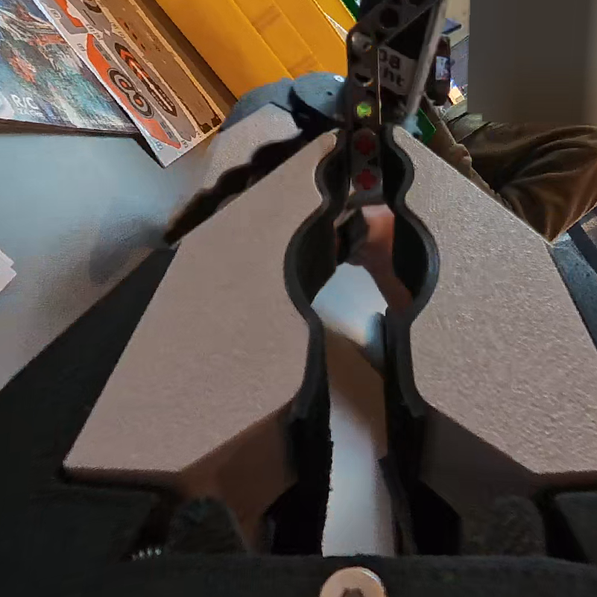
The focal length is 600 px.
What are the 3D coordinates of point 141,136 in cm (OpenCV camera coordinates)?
(-8.5, -9.5, 33.5)

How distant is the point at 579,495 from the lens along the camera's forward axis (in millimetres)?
64

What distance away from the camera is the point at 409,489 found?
1.196 feet

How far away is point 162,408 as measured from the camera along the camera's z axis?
77 millimetres

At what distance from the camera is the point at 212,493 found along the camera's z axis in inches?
2.85

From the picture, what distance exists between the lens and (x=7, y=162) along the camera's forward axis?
9.52 inches

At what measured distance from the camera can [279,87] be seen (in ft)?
1.04

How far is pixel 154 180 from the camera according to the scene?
324 mm

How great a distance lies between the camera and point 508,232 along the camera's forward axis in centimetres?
9.4

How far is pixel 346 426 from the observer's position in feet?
1.21
